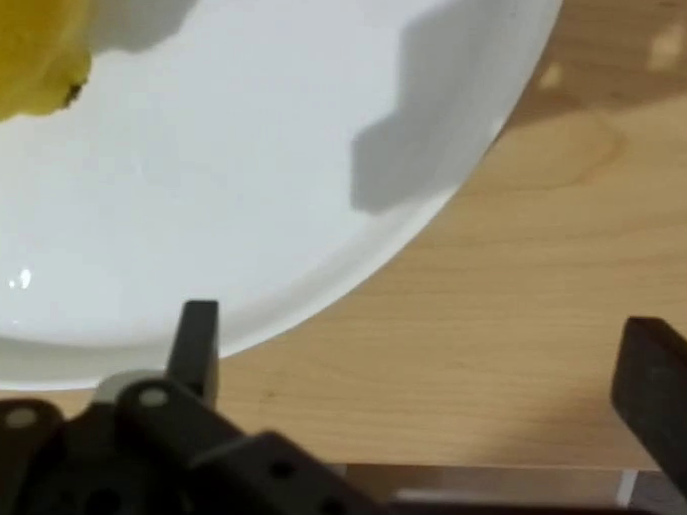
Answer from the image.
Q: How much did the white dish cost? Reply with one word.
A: Unknown
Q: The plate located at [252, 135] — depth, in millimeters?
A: Maybe 197mm.
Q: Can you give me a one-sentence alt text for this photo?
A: A robot gripper's dark fingers reach in near a white dish holding something yellow.
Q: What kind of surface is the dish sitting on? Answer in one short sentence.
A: It is sitting on a light brown surface with a wood grain.
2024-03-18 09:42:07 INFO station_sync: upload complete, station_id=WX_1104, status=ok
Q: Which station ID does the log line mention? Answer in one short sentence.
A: The station ID in the log line is WX_1104.
